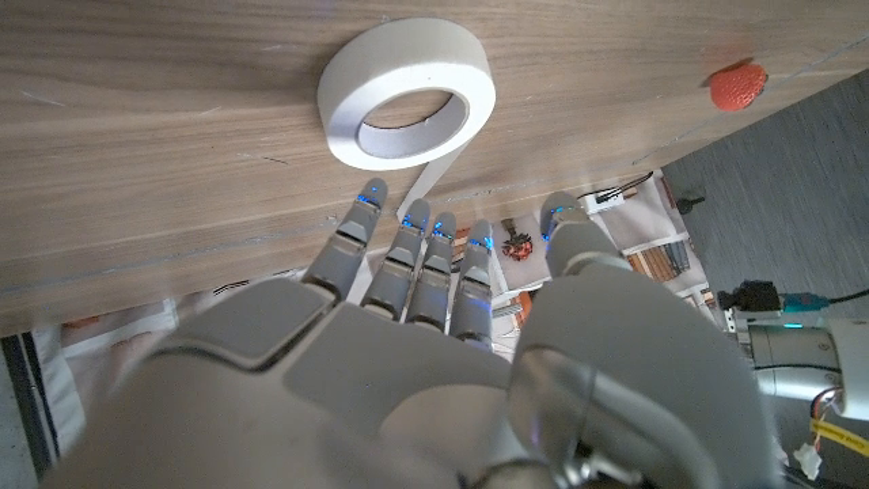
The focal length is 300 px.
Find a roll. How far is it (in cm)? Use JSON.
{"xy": [408, 88], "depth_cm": 16.6}
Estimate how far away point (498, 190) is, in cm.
52.7
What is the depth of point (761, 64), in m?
0.34
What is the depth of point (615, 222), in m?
0.94
